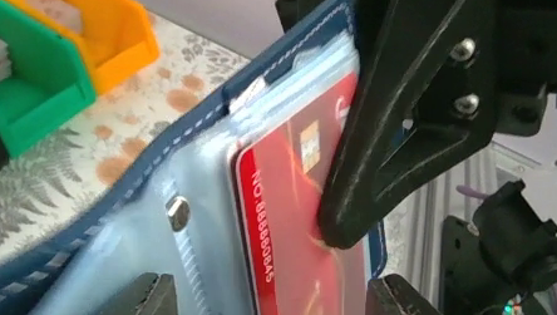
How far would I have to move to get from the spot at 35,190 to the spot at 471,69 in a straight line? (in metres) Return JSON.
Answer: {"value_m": 0.454}
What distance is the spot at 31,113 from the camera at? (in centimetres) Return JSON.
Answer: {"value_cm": 50.6}
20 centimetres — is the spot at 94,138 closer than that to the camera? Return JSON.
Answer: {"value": false}
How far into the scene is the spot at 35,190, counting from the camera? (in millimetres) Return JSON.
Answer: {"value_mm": 509}
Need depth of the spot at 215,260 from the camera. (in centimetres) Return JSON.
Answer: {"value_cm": 11.0}
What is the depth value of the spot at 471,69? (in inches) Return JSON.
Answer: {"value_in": 6.3}
